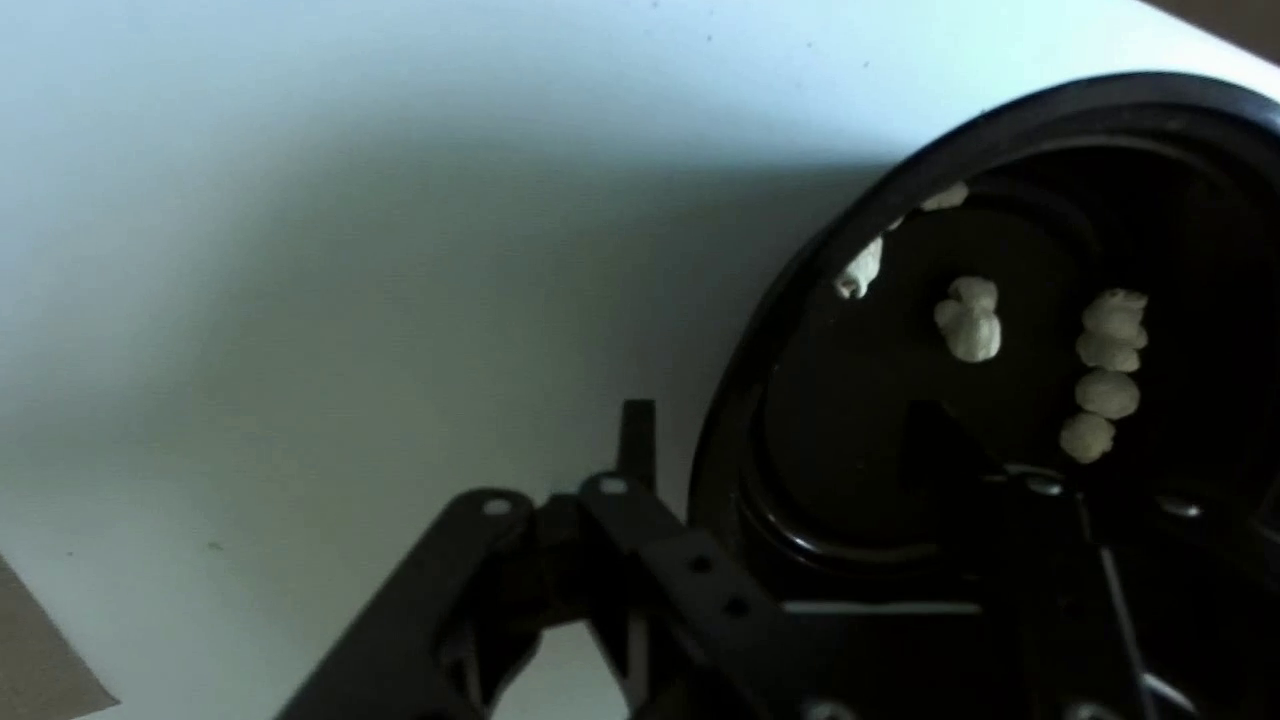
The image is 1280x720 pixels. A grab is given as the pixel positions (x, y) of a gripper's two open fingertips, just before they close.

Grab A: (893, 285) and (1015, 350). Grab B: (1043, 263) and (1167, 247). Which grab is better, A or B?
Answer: A

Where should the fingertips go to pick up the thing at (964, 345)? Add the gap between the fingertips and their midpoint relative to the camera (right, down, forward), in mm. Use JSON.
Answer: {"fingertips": [[903, 306], [1011, 319]], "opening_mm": 35, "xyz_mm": [88, -14, 206]}

